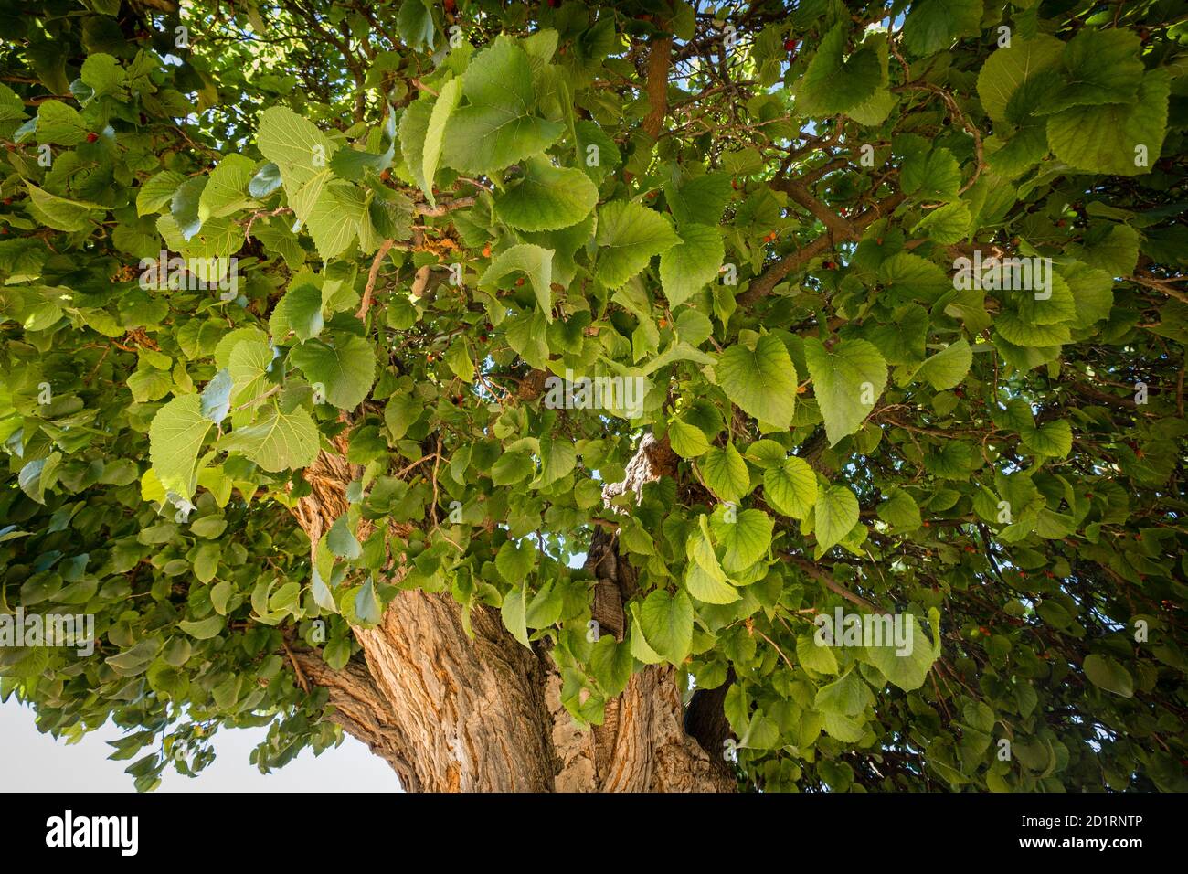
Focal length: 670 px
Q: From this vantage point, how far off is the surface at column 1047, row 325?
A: Around 0.777 metres.
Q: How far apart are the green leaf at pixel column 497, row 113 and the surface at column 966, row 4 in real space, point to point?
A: Around 0.505 metres.
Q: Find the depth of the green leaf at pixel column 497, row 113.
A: Around 0.551 metres.
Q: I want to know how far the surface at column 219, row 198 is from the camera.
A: Around 0.678 metres.
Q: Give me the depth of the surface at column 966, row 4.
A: Around 0.680 metres.
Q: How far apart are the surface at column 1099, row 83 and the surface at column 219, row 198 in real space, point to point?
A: Around 0.851 metres.
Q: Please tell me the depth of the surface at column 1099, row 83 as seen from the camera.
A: Around 0.618 metres.
